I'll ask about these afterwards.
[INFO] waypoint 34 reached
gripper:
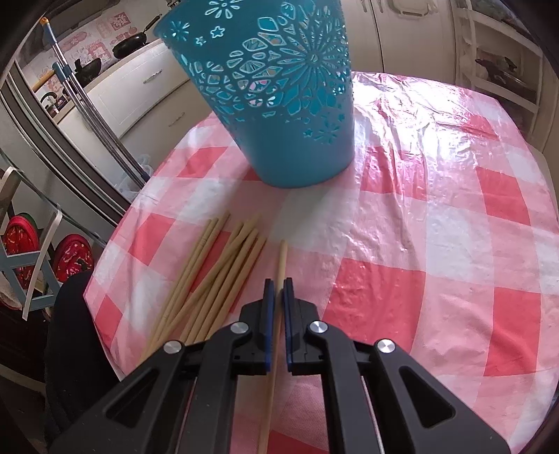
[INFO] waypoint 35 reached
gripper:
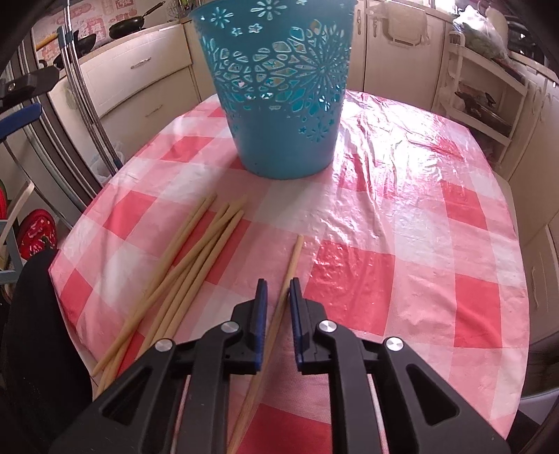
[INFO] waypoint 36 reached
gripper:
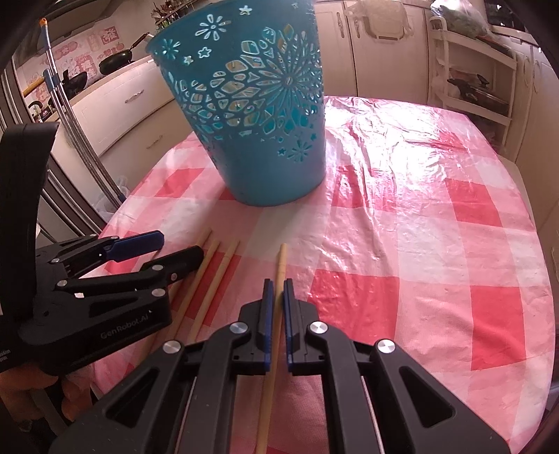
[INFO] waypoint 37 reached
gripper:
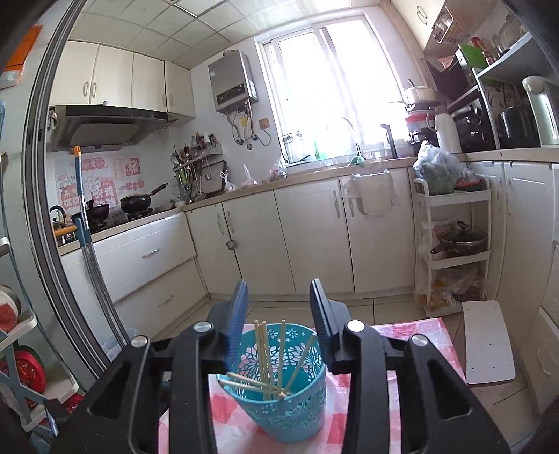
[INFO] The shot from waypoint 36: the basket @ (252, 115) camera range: 0.114 metres
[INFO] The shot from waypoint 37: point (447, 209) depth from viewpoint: 0.834 metres
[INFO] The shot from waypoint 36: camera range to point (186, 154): 0.295 metres
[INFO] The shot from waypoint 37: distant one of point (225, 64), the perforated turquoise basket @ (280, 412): Point (225, 64)
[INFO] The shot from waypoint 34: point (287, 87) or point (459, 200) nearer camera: Point (287, 87)
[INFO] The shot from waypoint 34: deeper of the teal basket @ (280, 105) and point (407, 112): Point (407, 112)
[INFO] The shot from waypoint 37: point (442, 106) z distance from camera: 0.812 metres
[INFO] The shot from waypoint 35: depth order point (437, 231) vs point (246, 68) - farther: Point (437, 231)
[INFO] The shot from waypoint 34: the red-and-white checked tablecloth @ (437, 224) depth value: 0.117 metres
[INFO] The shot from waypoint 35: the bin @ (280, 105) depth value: 0.126 metres
